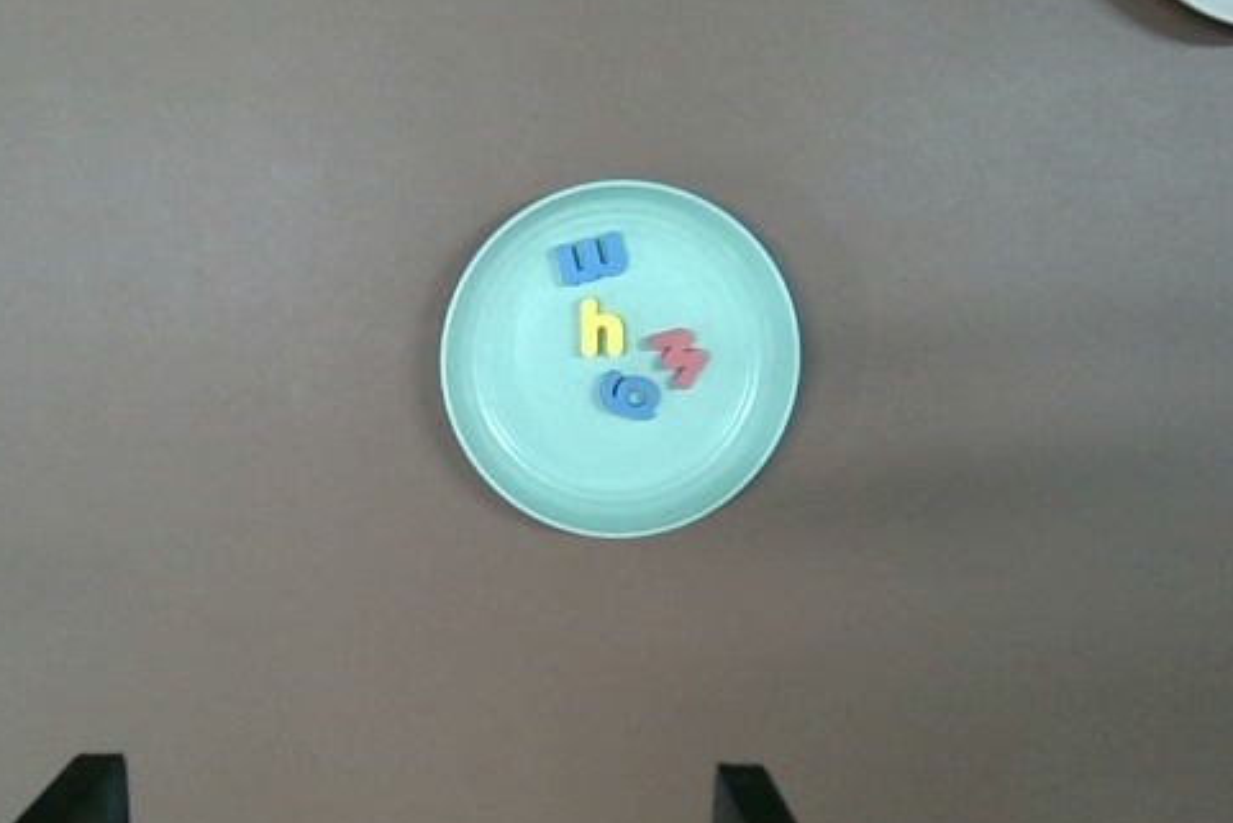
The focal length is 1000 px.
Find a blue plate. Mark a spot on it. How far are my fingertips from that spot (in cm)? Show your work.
Where the fingertips would meet: at (422, 812), depth ≈ 16.4 cm
Blue plate: at (621, 342), depth ≈ 56.7 cm
Ahead = object depth - fingertip depth = 56.7 - 16.4 = 40.3 cm
Right of the fingertips ≈ 8.8 cm
Down from the fingertips ≈ -11.6 cm
Total distance = sqrt(ahead^2 + right^2 + down^2) = sqrt(40.3^2 + 8.8^2 + (-11.6)^2) = 42.8 cm
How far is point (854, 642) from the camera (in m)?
0.60
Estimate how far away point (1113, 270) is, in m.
0.56
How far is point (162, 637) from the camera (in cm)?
62.1
